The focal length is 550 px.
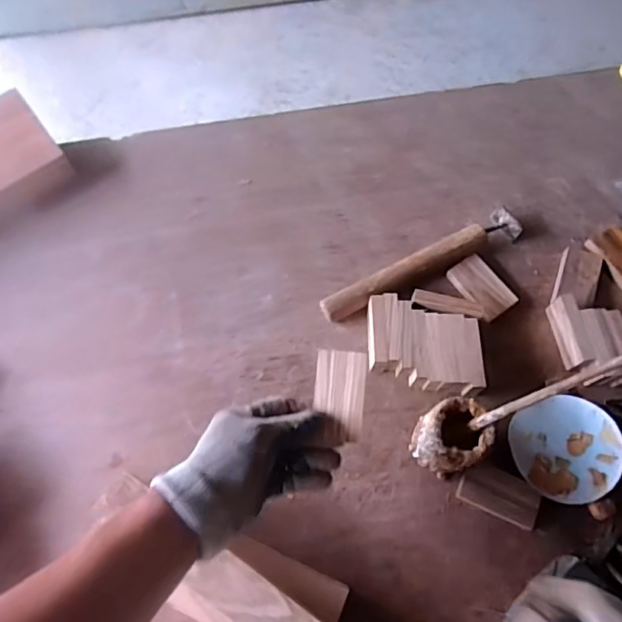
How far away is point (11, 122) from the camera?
71.4 cm

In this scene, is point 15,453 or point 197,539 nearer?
point 197,539

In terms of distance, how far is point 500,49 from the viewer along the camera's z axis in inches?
69.14

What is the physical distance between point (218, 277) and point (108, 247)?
0.152 meters

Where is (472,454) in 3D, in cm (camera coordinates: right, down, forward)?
(15.6, 13.9, 53.0)

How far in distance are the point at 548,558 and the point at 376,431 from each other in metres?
0.216

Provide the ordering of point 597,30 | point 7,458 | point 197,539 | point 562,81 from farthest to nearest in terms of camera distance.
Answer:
point 597,30, point 562,81, point 7,458, point 197,539

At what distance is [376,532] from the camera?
1.897ft

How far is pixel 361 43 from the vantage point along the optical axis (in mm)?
1787

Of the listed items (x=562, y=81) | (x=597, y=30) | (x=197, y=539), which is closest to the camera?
(x=197, y=539)

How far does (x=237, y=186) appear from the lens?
730mm

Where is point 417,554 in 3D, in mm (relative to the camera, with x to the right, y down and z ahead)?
(112, 257, 577)

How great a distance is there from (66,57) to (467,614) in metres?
1.900

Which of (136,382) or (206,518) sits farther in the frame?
(136,382)

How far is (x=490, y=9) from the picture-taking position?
1.731 metres

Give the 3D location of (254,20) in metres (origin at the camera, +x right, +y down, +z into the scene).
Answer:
(-0.183, -0.936, 1.761)

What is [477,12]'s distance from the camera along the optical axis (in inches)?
68.61

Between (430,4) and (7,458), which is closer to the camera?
(7,458)

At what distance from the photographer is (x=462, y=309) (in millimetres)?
639

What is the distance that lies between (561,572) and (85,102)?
5.808ft

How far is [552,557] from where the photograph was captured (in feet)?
1.848

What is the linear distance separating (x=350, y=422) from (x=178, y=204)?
39.6cm

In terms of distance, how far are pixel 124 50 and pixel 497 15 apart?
1.197m
